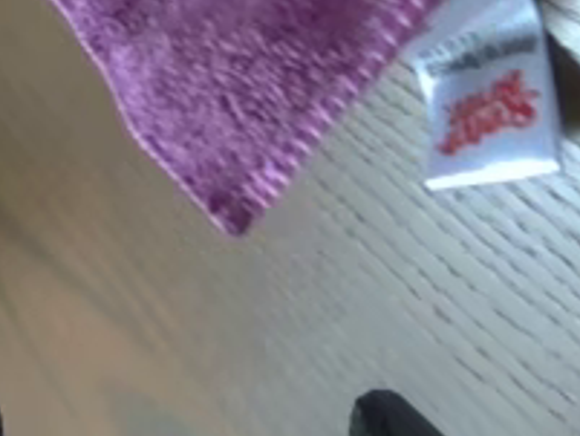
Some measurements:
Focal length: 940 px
Okay, the spot at pixel (x=82, y=79) versus the spot at pixel (x=353, y=154): which one's closer to the camera? spot at pixel (x=353, y=154)
Distance of the spot at pixel (x=189, y=423) from the lens, in cm? Leave out the unit. 25.3
What depth would a depth sensor at the camera report for the spot at pixel (x=240, y=316), in cm? Leave out the unit. 21.3
Tell me the distance from the viewpoint to the spot at pixel (x=142, y=246). Measure in cm. Leave out the unit. 23.2
